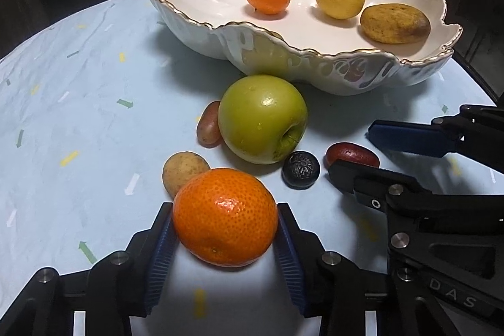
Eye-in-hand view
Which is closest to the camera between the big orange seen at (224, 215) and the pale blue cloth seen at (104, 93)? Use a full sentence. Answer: Measured from the camera, the closer of the big orange seen at (224, 215) and the pale blue cloth seen at (104, 93) is the big orange.
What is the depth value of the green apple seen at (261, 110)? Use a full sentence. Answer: The image puts the green apple seen at (261, 110) at a depth of 12.2 cm.
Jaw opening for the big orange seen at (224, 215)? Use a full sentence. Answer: The width across the big orange seen at (224, 215) works out to 4.3 cm.
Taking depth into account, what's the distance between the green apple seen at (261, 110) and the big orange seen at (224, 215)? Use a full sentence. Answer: Taking depth into account, the green apple seen at (261, 110) and the big orange seen at (224, 215) are 5.4 cm apart.
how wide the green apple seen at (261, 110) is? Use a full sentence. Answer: The green apple seen at (261, 110) measures 4.7 cm across.
